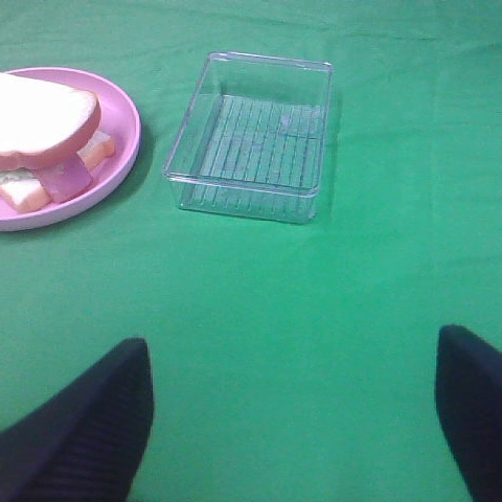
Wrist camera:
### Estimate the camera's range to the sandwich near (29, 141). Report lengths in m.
0.435 metres

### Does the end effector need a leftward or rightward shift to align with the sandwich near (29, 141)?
Left

